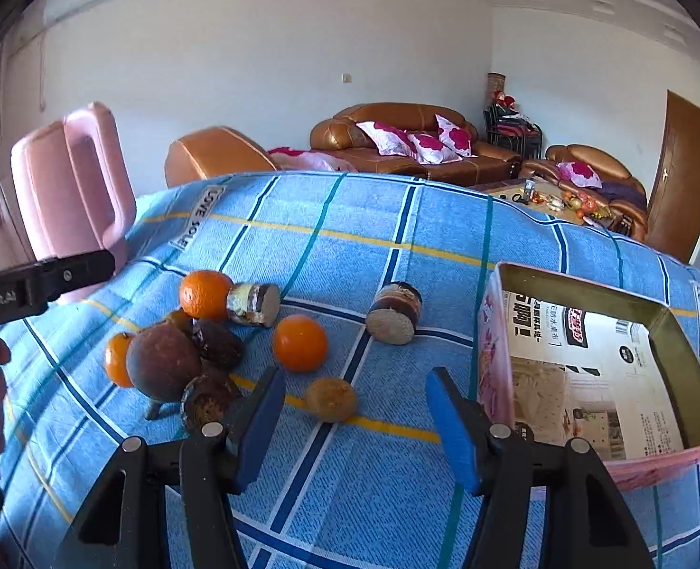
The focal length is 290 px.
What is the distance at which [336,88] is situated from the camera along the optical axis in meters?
2.16

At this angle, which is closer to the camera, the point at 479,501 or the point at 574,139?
the point at 479,501

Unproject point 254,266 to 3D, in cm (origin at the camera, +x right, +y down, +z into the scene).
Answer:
(-9.0, -1.7, 26.4)

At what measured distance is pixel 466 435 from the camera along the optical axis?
2.57 inches

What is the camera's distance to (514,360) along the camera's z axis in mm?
176

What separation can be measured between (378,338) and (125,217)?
28.9cm

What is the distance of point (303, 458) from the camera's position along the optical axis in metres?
0.13

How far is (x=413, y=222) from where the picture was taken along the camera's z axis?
0.26 m

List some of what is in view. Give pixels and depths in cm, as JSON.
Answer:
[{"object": "orange", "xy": [300, 342], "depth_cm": 16.8}, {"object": "dark round purple fruit", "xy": [162, 361], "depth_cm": 13.3}, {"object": "small brownish fruit", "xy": [331, 399], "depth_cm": 14.3}, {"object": "open pink box", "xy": [492, 349], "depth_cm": 14.7}]

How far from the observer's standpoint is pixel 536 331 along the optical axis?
0.628 feet

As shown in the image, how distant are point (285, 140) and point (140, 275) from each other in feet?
7.51

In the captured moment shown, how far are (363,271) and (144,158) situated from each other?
2173 mm

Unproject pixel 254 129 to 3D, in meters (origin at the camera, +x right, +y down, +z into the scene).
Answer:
(-0.749, -1.224, 1.978)

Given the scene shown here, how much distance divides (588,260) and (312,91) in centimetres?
251.9

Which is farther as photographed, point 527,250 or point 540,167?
point 540,167

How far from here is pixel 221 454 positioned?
0.06 m

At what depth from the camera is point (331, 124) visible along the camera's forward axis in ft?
7.08

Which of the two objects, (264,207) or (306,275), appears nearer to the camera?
(306,275)
